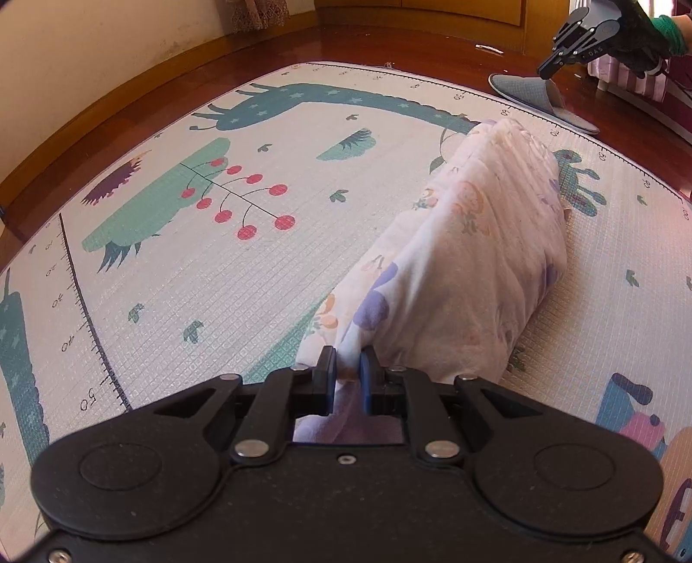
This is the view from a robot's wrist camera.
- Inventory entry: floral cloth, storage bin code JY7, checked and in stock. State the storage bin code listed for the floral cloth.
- JY7
- Does the patterned play mat at (216,282) fall at a range of less than 0.1 m from the camera?
- No.
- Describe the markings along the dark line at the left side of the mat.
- The line has ruler-like tick marks with numbers beside it.
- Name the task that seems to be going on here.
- Picking up or folding a cloth
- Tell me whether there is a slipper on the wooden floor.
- Yes, there is a slipper on the wooden floor.
